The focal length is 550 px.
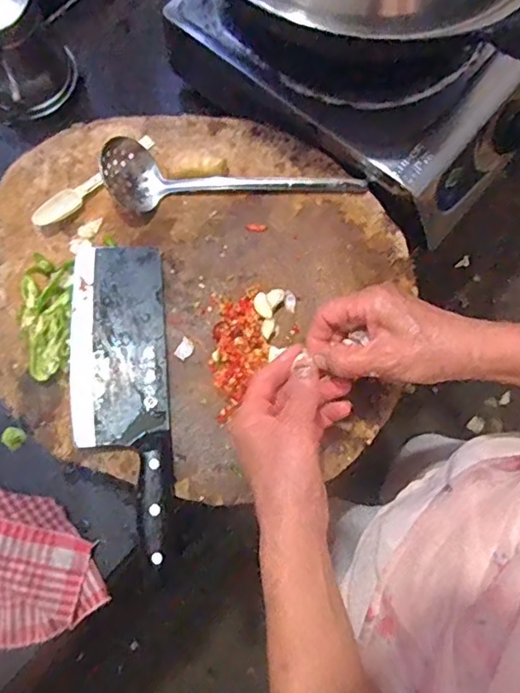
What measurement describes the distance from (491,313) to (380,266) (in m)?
0.974

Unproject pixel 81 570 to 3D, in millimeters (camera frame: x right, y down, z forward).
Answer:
(-169, 211, 527)

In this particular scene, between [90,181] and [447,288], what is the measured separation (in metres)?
1.063

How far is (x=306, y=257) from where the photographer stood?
53.1 centimetres

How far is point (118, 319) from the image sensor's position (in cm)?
49.6

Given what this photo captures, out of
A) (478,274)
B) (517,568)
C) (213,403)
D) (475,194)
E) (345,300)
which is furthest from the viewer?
(478,274)

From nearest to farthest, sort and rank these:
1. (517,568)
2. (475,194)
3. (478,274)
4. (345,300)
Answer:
(517,568), (345,300), (475,194), (478,274)

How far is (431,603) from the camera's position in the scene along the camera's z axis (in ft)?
1.214

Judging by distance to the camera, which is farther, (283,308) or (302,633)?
(283,308)

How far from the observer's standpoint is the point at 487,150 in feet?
1.822

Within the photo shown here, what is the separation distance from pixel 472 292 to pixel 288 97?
990 millimetres

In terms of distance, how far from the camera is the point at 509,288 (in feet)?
4.468

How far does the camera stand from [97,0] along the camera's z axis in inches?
26.04

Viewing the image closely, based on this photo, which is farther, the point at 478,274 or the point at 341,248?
the point at 478,274

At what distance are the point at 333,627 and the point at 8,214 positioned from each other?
45.6cm

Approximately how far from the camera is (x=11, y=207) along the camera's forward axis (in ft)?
1.743

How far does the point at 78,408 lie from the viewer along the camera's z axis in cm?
47.8

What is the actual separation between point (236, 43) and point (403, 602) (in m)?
0.517

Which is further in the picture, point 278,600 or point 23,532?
point 23,532

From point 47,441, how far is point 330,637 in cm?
29.0

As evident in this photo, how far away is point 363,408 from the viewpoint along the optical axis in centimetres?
49.3

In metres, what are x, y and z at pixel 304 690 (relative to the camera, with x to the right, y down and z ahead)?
(0.025, 0.193, 0.318)

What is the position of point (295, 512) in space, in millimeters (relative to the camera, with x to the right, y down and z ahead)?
(22, 106, 358)
